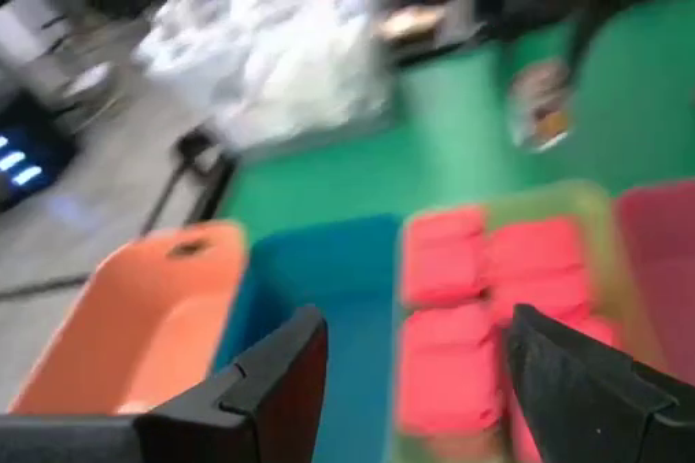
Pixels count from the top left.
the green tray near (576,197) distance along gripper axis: 18.3 cm.
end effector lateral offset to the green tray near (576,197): Right by 11.9 cm.
